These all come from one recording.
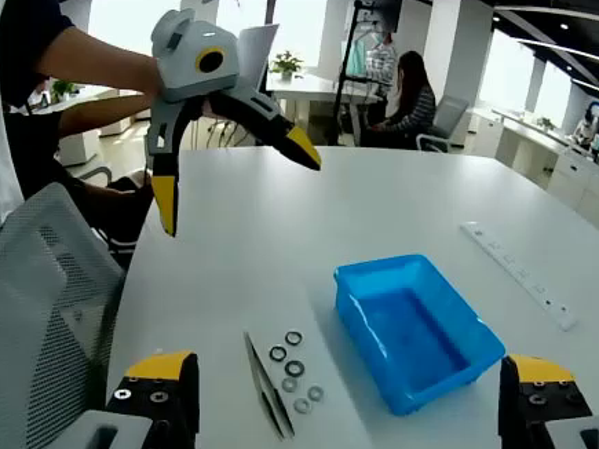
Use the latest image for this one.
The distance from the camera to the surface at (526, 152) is 243 centimeters.
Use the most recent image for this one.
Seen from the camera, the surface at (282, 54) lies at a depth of 281 centimeters.
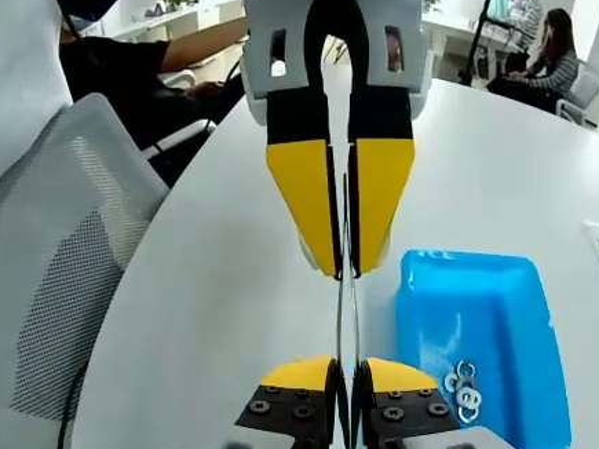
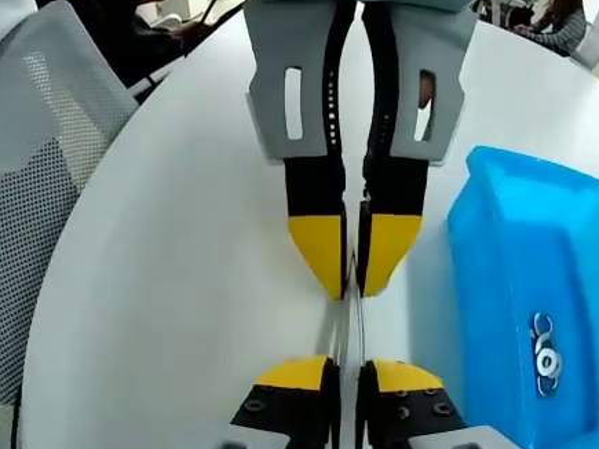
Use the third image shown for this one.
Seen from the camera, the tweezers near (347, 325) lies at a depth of 13 centimeters.
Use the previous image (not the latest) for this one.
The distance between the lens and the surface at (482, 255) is 19 centimeters.
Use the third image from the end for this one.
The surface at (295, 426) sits 21 centimeters from the camera.
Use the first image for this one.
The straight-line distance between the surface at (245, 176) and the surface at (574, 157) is 288 centimeters.
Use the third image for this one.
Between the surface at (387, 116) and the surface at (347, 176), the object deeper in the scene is the surface at (347, 176).
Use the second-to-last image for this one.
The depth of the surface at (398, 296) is 21 centimeters.
